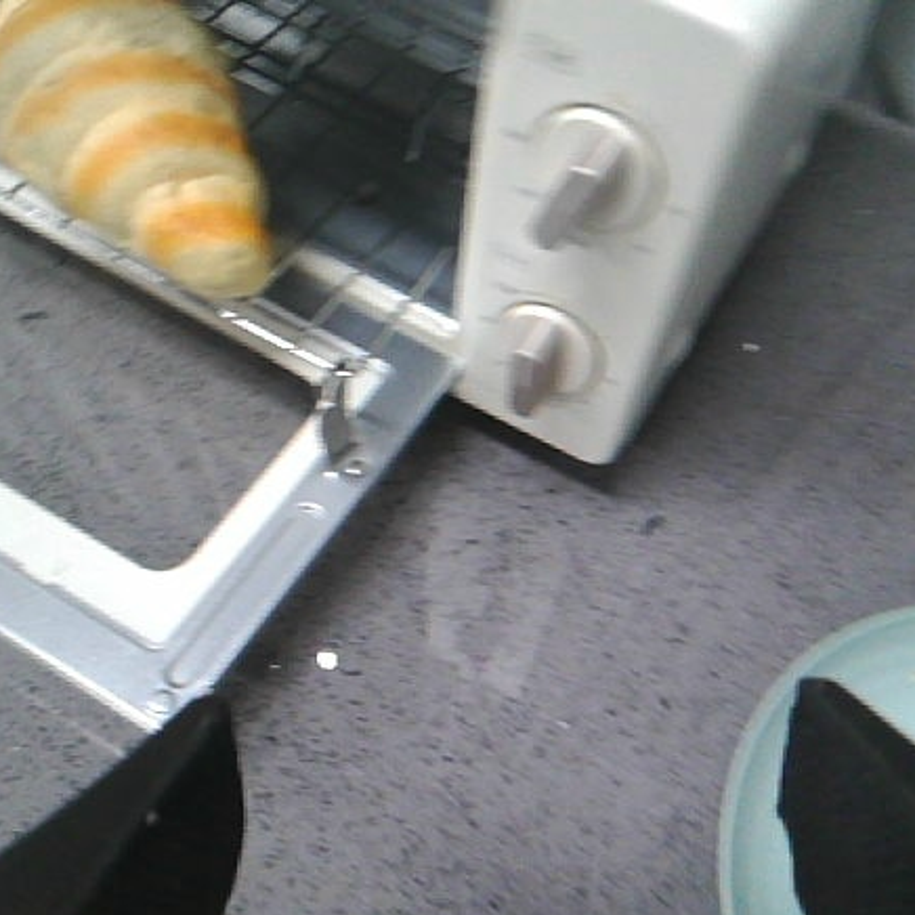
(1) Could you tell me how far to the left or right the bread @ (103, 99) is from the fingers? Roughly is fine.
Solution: 126mm left
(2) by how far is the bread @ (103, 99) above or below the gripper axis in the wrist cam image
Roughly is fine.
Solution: 69mm up
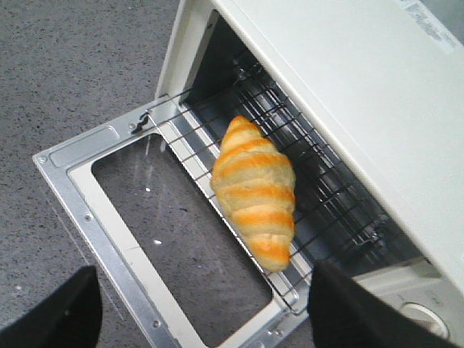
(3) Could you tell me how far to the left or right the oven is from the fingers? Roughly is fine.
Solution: 117mm right
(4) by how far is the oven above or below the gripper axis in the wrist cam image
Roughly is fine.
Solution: 34mm up
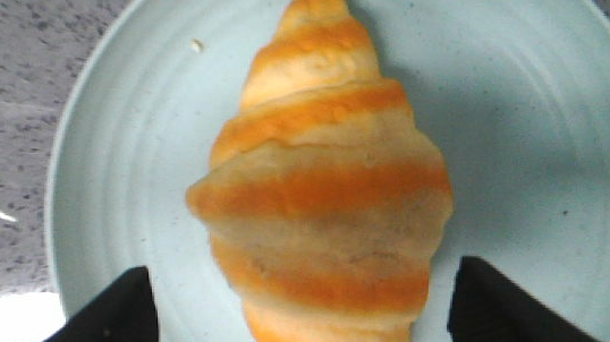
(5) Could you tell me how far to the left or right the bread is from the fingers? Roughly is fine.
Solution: 4mm right
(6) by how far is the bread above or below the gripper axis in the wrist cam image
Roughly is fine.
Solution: 3mm up
